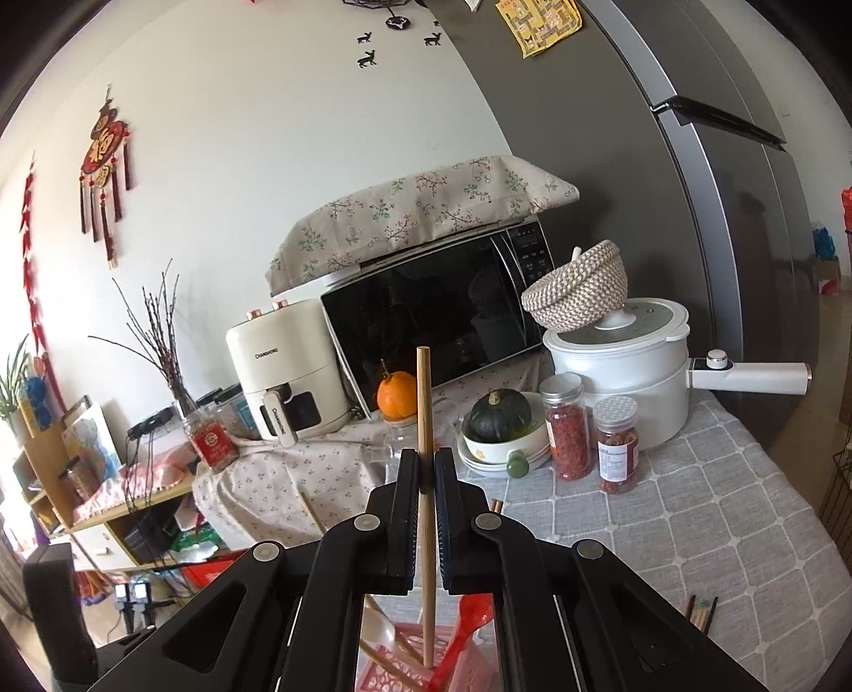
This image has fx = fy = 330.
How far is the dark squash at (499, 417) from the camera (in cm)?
50.5
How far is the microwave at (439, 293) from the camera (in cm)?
61.9
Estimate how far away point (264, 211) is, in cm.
75.4
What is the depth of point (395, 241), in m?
0.52
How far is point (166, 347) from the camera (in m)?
0.74
